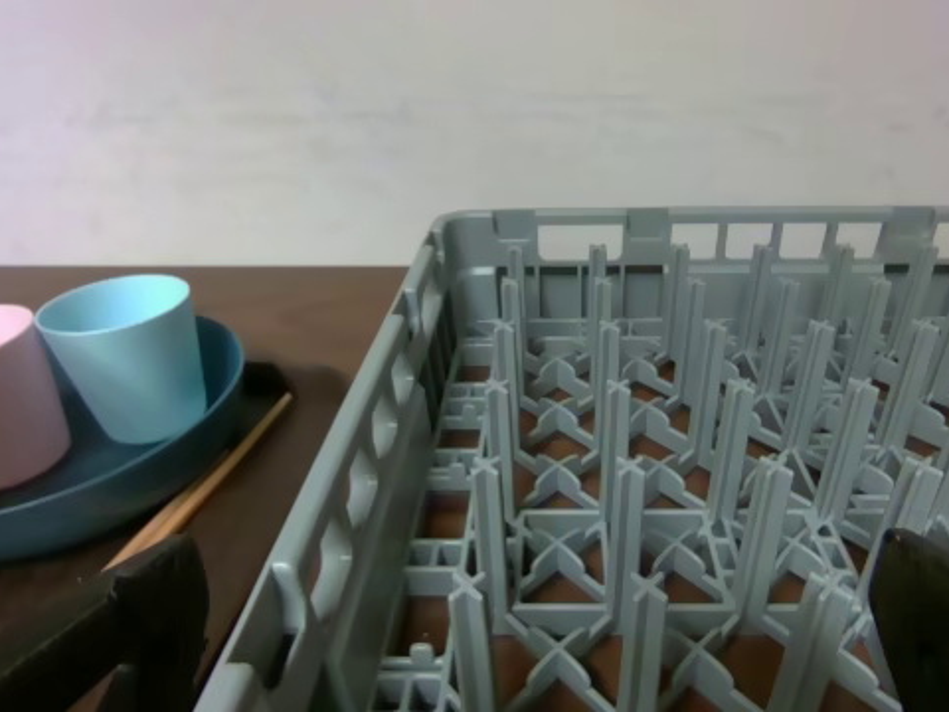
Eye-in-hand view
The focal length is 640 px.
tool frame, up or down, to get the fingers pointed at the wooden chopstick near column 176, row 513 down
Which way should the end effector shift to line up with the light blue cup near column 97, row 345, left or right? left
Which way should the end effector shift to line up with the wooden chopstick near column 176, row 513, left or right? left
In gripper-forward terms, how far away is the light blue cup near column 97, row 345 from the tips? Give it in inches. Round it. approximately 9 in
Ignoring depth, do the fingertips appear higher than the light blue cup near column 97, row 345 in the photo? no
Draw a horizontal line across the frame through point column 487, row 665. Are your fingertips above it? yes
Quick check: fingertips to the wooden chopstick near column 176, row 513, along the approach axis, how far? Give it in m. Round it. approximately 0.19 m
